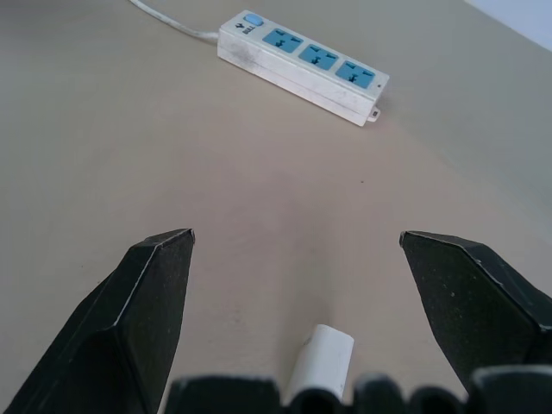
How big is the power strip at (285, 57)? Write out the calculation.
Physical size ≈ 16.9 cm
Endpoints: (221, 27), (376, 101)
Size in pixels = √((376 − 221)² + (101 − 27)²) = 172 px
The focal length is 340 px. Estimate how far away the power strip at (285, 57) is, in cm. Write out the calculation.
Depth = focal length × physical size ÷ size in pixels = 340 × 16.9 ÷ 172 = 33.4 cm
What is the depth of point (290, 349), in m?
0.211
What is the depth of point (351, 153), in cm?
32.7
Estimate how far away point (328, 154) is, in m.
0.320
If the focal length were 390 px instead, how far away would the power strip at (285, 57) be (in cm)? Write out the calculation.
Depth = focal length × physical size ÷ size in pixels = 390 × 16.9 ÷ 172 = 38.3 cm
